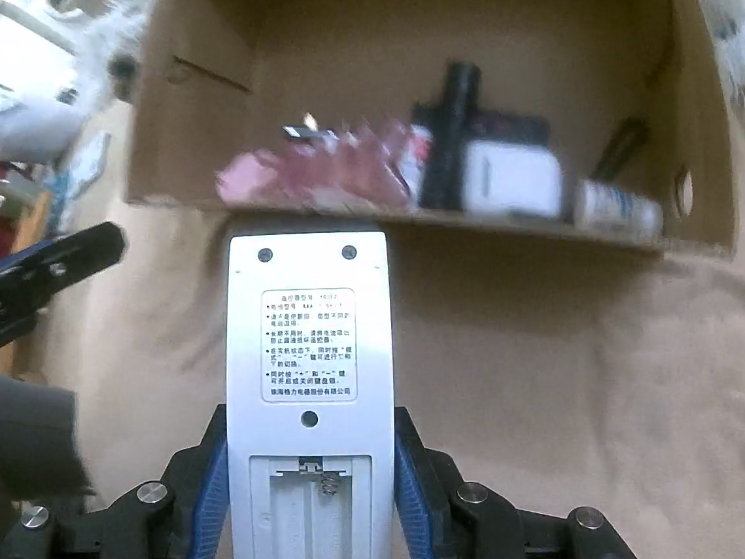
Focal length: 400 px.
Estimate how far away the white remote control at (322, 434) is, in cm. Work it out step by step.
Physical span ~ 4.3 cm
Opposite edges: (227, 434), (393, 434)
Span in pixels = 393 - 227 = 166 px
Distance = focal length * physical span / span in pixels = 400 * 4.3 / 166 = 10.4 cm
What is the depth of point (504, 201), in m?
0.185
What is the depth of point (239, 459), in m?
0.099
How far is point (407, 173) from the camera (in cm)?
19.9
